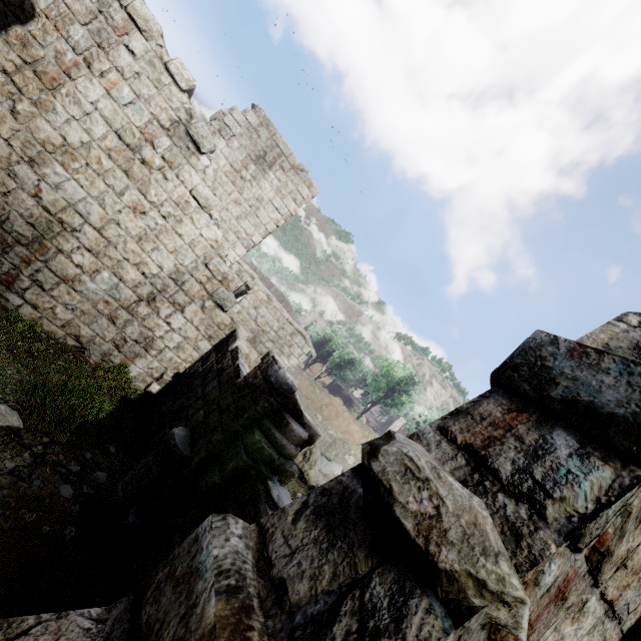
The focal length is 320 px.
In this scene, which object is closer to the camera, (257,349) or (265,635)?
(265,635)

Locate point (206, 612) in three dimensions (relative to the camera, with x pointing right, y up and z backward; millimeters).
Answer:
(-386, -992, -1089)

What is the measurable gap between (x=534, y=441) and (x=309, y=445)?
4643 mm

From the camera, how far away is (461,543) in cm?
113

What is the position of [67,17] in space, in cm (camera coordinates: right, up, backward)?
(-535, 641, -678)

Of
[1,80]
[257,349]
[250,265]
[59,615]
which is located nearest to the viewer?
[59,615]

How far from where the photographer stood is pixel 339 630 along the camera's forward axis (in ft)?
3.54

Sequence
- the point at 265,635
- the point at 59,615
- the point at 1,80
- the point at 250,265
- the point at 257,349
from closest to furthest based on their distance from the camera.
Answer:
1. the point at 265,635
2. the point at 59,615
3. the point at 1,80
4. the point at 257,349
5. the point at 250,265

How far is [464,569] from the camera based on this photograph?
109 centimetres

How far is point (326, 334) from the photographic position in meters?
58.1

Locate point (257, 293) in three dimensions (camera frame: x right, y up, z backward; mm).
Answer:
(-2988, 1267, -15297)

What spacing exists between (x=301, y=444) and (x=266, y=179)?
1147 cm

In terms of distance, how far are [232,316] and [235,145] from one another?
7.70m

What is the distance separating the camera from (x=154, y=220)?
833cm

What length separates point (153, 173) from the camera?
8.05 m

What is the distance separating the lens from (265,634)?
3.67 feet

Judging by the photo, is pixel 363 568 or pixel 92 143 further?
pixel 92 143

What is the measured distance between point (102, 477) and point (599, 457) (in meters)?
7.31

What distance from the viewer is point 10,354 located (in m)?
6.59

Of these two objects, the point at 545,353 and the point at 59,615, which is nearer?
the point at 59,615

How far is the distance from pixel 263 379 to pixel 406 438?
4.36 metres

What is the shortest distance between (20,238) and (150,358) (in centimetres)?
404

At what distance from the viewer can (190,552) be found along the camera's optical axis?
1.33m
